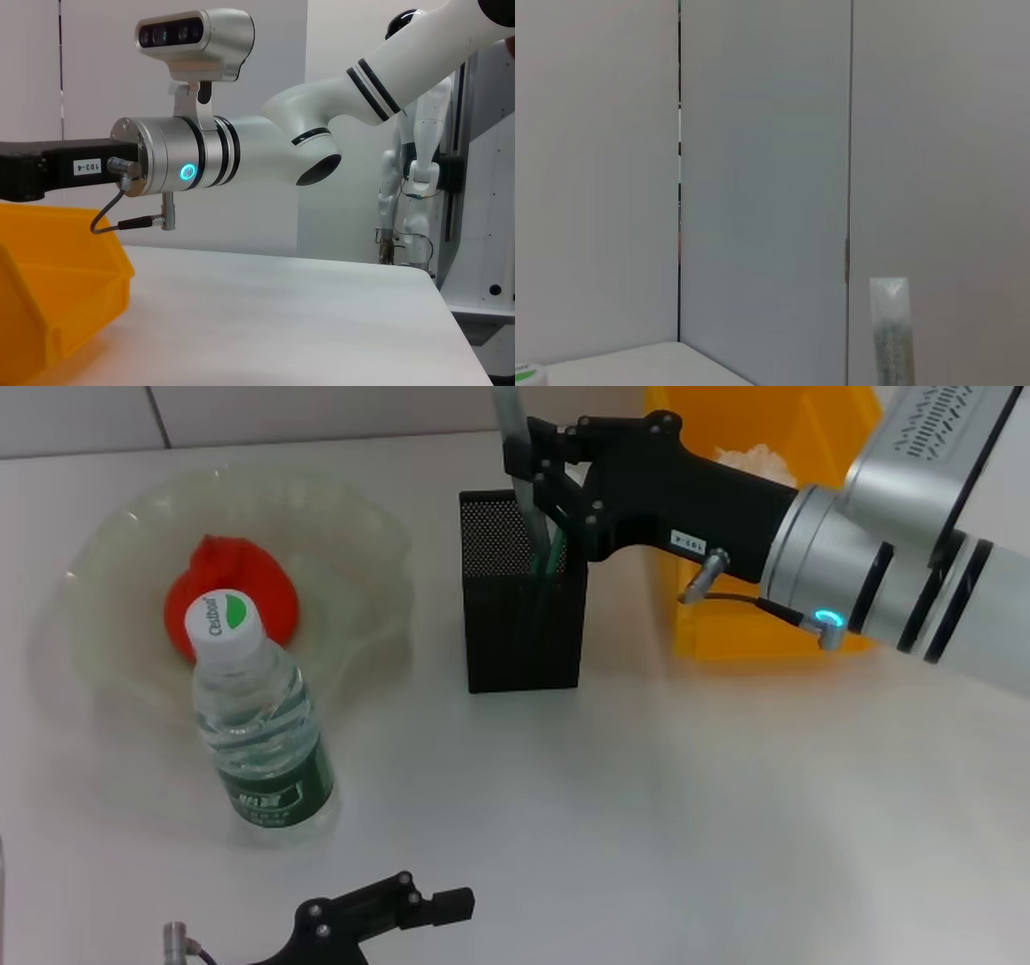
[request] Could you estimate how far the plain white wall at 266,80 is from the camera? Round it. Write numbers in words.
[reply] Thirty inches.
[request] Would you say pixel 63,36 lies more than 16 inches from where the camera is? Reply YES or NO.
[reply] YES.
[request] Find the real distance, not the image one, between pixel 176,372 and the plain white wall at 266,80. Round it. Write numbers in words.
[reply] Nineteen inches.
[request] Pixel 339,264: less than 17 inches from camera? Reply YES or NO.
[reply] NO.
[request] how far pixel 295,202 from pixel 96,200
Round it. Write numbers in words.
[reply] Thirteen inches.
